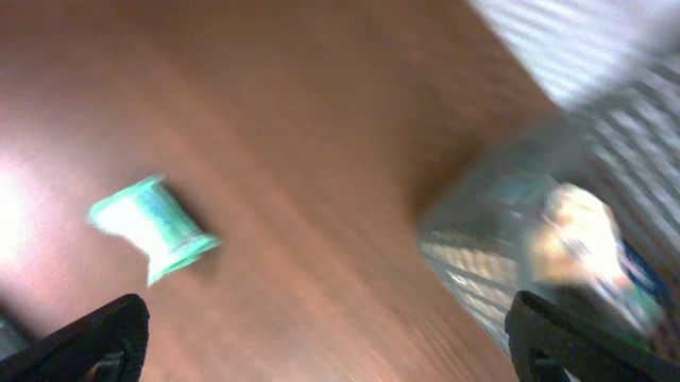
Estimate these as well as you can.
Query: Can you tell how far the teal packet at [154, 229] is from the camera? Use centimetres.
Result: 37.9
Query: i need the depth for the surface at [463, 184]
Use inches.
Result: 19.7
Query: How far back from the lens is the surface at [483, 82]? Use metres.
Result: 0.528
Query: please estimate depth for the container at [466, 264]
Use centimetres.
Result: 42.4
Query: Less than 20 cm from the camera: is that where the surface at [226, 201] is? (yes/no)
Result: no
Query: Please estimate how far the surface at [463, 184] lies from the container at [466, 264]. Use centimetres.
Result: 12.8
